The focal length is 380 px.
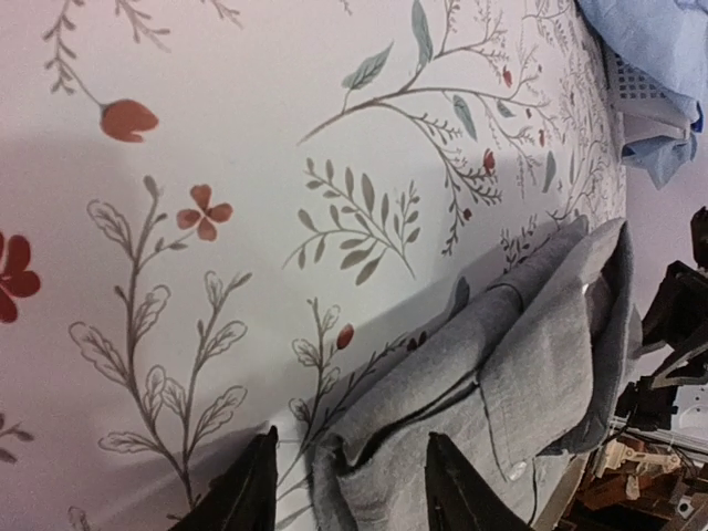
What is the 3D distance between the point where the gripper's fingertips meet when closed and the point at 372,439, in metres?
0.015

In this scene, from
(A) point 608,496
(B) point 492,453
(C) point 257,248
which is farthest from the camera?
(A) point 608,496

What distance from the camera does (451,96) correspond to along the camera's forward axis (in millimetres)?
135

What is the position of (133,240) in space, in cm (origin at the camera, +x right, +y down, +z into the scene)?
(-4.4, -0.4, 6.8)

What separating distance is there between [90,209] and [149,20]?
0.138ft

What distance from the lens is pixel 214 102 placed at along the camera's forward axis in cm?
7.5

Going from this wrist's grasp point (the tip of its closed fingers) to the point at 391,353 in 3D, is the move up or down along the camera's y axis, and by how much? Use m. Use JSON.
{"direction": "up", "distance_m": 0.020}

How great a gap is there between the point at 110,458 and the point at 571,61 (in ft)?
1.220

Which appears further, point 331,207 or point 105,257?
point 331,207

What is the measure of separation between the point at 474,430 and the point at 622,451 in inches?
59.97

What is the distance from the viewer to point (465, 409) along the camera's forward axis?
4.70 inches

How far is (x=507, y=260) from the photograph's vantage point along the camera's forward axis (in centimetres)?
18.2

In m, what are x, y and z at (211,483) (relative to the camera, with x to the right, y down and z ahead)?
(-0.037, 0.060, 0.085)

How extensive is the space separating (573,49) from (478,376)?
0.304 meters

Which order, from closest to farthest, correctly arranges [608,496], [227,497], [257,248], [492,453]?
[227,497], [257,248], [492,453], [608,496]

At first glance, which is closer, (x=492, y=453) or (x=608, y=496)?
(x=492, y=453)

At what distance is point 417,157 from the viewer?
0.124 metres

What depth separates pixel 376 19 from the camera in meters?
0.103

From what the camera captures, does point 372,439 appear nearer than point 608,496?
Yes

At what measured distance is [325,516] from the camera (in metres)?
0.111

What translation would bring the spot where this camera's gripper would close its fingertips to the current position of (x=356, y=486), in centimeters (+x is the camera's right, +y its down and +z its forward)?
(0.2, 1.7, 0.8)

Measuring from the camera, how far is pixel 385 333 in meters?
0.124

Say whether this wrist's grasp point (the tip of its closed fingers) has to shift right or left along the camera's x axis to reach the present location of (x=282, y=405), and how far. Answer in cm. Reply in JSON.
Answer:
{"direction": "left", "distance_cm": 1.9}

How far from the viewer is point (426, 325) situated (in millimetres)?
139

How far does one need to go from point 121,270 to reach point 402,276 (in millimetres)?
87

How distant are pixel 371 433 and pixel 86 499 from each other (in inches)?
3.19

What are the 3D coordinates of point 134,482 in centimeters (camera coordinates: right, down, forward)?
(-5.2, 5.4, 7.0)
